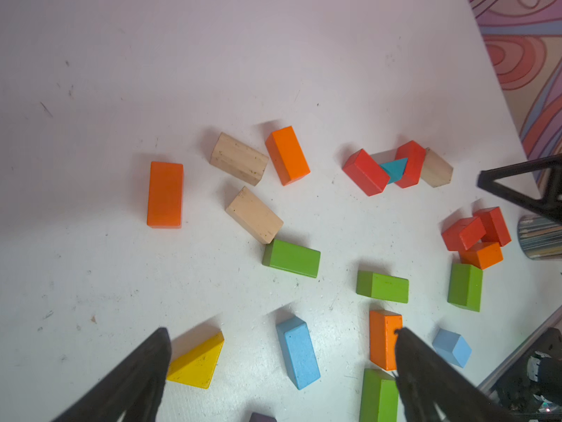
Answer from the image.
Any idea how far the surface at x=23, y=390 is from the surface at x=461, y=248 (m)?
~0.535m
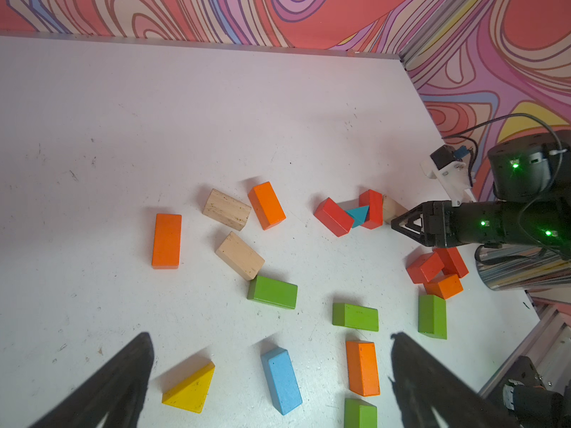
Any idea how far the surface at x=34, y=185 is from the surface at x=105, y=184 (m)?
~0.071m
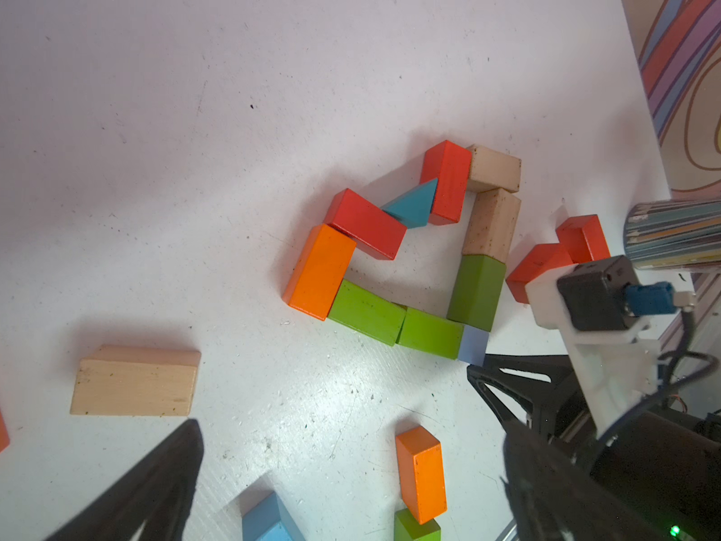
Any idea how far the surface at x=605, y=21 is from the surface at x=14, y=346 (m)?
~0.628m
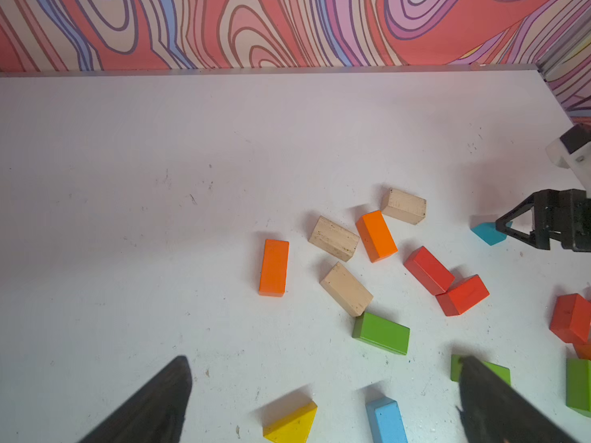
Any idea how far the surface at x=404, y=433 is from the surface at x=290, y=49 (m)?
~0.549m
